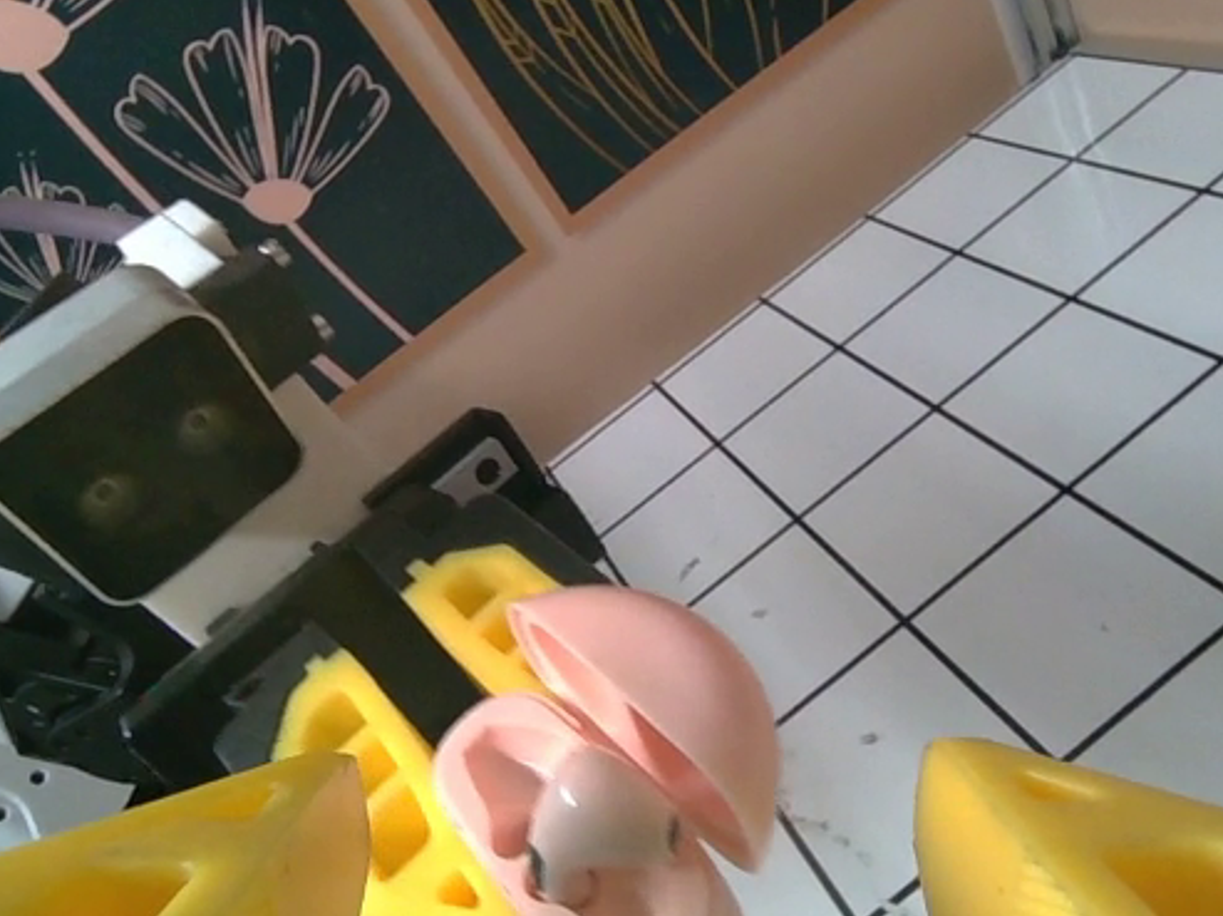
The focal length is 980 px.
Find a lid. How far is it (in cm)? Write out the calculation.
Location: (656, 678)
Opposite edges: (562, 590), (776, 798)
Apparent size = sqrt((776 - 562)^2 + (798 - 590)^2) = 298 px
True size ≈ 3.6 cm
Distance = focal length * true size / apparent size = 980 * 3.6 / 298 = 11.8 cm
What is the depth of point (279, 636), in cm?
18.0
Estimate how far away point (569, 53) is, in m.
0.677
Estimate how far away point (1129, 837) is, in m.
0.069
